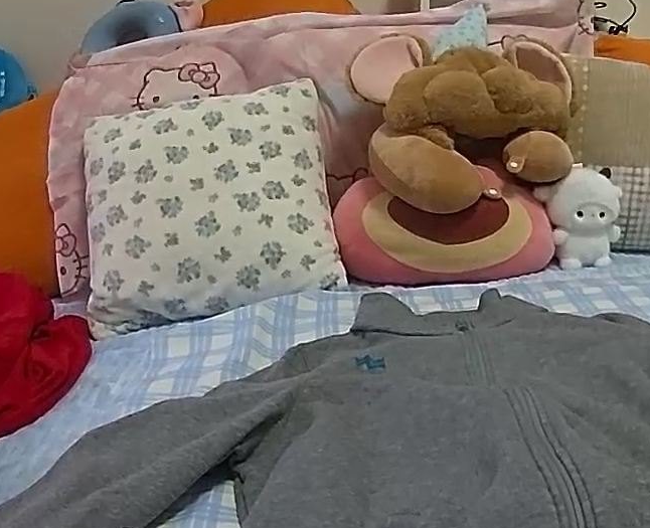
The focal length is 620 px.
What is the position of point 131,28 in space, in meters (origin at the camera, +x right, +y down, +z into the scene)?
(-0.436, -0.530, 1.271)

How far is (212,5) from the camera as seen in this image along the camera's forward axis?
1.276 m

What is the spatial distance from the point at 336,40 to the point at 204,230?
1.479 ft

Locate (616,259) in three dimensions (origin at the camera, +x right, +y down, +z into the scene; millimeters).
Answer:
(496, -18, 987)

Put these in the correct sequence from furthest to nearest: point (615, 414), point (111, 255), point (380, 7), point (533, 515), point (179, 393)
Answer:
point (380, 7)
point (111, 255)
point (179, 393)
point (615, 414)
point (533, 515)

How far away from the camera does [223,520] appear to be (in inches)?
17.87

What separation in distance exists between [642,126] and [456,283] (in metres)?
0.443

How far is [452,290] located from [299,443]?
461 millimetres

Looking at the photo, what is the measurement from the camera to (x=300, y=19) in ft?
3.727

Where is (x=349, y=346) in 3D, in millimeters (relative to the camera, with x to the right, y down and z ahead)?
(28, 94, 705)

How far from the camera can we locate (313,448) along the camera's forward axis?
0.478 metres

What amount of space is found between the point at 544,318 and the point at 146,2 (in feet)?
3.660

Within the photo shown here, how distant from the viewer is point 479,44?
3.373 feet

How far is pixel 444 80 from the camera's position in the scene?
90.2 cm

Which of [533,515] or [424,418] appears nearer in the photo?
[533,515]

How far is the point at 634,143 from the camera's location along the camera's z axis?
962mm

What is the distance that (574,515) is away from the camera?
313 mm

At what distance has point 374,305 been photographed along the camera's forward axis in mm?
743

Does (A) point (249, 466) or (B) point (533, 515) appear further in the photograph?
(A) point (249, 466)

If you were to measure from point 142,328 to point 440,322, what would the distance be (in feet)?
1.478

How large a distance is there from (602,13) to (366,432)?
121.1 cm

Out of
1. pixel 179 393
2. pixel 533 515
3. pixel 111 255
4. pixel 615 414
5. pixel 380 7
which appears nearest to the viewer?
pixel 533 515

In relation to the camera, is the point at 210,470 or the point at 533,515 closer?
the point at 533,515
